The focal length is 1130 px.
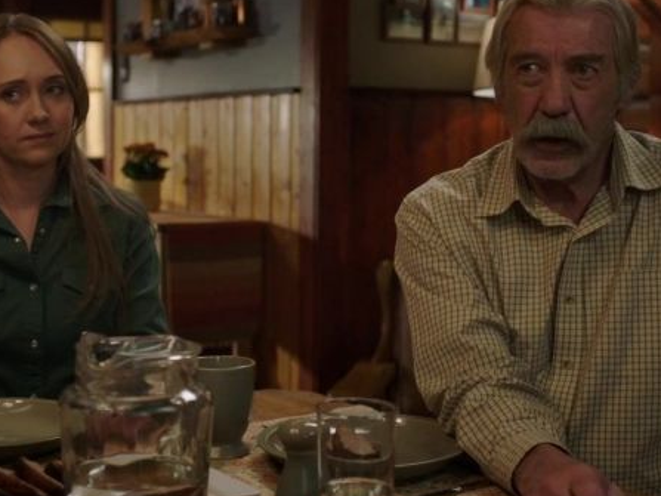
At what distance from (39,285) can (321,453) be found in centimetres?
108

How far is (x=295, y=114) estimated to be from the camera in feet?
14.3

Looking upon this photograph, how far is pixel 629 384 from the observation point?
1639 mm

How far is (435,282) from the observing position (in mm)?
1652

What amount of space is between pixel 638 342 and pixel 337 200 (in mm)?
2708

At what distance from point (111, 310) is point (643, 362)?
3.04 ft

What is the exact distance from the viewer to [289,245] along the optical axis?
14.4 feet

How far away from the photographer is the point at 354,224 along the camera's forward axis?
4391 mm

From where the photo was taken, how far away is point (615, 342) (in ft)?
5.37

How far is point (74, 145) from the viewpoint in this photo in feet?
6.75

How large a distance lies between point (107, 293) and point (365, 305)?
8.27 ft

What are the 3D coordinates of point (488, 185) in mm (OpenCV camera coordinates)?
(244, -96, 1749)

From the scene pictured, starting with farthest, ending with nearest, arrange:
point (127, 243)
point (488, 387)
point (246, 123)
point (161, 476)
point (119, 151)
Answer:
point (119, 151)
point (246, 123)
point (127, 243)
point (488, 387)
point (161, 476)

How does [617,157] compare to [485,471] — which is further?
[617,157]

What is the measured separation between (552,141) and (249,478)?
28.6 inches

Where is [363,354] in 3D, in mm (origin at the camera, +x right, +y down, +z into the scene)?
(128, 419, 4471)

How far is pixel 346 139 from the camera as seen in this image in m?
4.30

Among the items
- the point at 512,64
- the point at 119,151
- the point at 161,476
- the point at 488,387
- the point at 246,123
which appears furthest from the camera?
the point at 119,151

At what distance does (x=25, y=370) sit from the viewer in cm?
196

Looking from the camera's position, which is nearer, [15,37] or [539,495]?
[539,495]

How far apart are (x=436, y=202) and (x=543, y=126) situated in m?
0.20

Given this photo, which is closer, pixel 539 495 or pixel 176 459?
pixel 176 459

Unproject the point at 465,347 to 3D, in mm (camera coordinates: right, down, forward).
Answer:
(184, 136, 1555)
